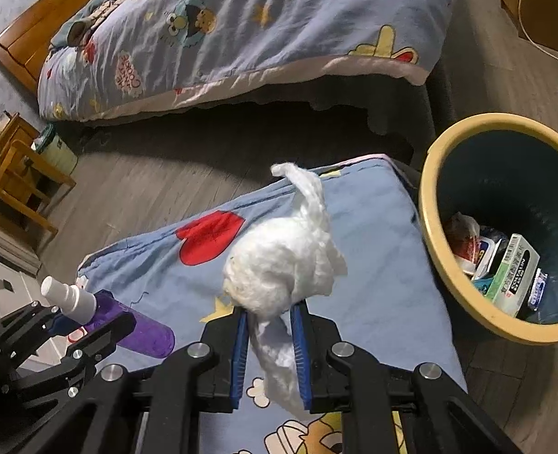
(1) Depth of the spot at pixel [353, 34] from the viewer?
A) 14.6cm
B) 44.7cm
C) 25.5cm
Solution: C)
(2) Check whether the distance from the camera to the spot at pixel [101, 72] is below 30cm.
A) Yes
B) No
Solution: B)
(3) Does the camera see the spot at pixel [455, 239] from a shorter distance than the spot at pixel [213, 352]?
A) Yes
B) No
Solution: B)
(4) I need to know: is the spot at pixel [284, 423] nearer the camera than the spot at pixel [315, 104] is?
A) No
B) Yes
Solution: B)
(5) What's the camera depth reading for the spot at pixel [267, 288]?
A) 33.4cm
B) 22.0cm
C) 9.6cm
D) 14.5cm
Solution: C)
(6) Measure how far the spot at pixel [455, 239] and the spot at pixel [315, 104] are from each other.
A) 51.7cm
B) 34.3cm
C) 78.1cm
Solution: B)
